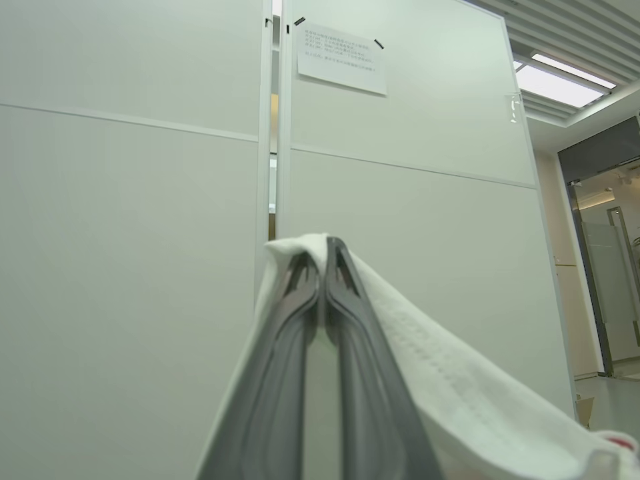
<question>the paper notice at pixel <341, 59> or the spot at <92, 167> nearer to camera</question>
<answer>Looks like the spot at <92, 167>.</answer>
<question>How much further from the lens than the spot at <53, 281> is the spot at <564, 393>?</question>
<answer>Close to 41.0 cm.</answer>
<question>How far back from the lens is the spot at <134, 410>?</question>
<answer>Estimated at 62.8 cm.</answer>
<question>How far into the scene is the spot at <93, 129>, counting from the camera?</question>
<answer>69.4 cm or so.</answer>
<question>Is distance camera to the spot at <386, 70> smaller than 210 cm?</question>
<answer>yes</answer>
